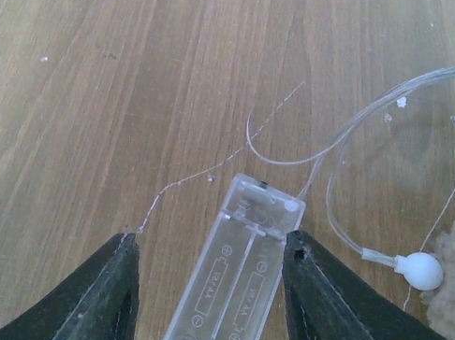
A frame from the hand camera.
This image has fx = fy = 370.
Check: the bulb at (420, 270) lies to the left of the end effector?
no
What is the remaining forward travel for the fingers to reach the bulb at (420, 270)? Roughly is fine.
around 4 centimeters
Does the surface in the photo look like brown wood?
Yes, the surface looks like brown wood.
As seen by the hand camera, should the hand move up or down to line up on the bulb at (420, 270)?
down
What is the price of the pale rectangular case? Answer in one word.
Unknown
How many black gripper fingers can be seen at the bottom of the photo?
There are two black gripper fingers.
